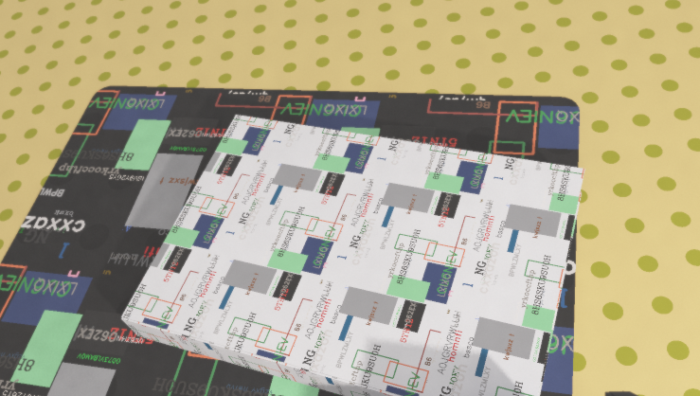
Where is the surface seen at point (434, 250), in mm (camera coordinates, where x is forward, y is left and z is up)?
(396, -47, -29)

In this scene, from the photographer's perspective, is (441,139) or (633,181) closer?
(633,181)

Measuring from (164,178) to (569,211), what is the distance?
0.902 feet

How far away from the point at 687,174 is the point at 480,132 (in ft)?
0.422

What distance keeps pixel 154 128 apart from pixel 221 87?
0.059m

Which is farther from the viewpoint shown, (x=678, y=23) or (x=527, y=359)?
(x=678, y=23)

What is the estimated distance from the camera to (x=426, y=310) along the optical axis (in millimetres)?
376

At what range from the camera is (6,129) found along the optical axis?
0.561 m

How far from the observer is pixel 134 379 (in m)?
0.410

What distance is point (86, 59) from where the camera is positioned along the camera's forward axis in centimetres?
59.6

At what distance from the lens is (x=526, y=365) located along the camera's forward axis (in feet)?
1.145

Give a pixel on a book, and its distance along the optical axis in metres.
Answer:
(367, 267), 0.398 metres

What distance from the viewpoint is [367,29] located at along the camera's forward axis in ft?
1.816

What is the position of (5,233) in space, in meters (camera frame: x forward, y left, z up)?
(0.496, 0.241, -0.025)

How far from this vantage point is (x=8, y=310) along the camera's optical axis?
0.456 metres

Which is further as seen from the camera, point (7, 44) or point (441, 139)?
point (7, 44)

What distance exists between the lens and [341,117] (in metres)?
0.503

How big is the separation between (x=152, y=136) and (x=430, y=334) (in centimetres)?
27.2
